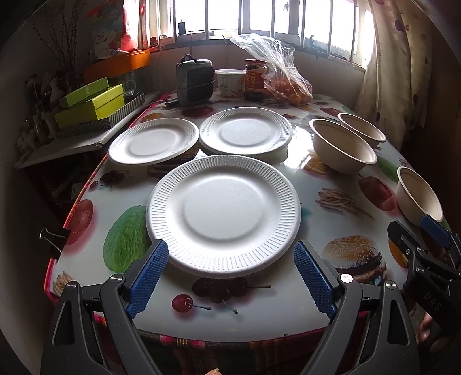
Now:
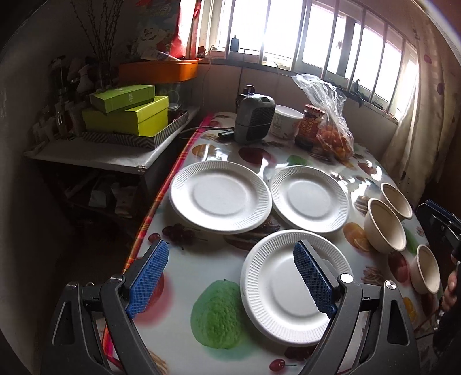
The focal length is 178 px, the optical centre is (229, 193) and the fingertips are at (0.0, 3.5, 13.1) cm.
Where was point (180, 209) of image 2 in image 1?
[114, 158]
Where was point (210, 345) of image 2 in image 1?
[114, 269]
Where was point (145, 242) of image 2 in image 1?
[87, 190]
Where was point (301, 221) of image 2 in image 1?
[232, 149]
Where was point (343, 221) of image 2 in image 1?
[282, 143]
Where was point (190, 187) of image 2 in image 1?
[127, 143]
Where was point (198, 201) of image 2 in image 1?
[132, 150]
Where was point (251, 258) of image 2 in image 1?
[161, 184]
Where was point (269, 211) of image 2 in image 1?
[192, 144]
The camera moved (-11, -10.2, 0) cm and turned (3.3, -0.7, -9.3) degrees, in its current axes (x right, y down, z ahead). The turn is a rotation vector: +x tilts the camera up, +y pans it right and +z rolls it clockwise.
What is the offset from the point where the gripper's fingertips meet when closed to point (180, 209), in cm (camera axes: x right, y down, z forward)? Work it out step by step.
Match in image 1: (114, 158)
Lens distortion: too large to triangulate
Estimated depth ≈ 25.5 cm
Right of the camera ≈ -7.3 cm
Down from the camera ≈ 2.3 cm
Offset = (right, down, depth) − fingertips = (-7.3, 2.3, 25.5) − (0.0, 3.5, 13.1) = (-7.3, -1.2, 12.4) cm
Between the fingers? no
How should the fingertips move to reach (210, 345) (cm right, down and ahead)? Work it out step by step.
Match in image 1: (114, 269)
Lens distortion: too large to triangulate
Estimated depth ≈ 14.4 cm
Right of the camera ≈ -2.1 cm
Down from the camera ≈ 17.0 cm
Offset = (right, down, depth) − fingertips = (-2.1, 17.0, 14.4) − (0.0, 3.5, 13.1) = (-2.1, 13.5, 1.3) cm
Between the fingers? no
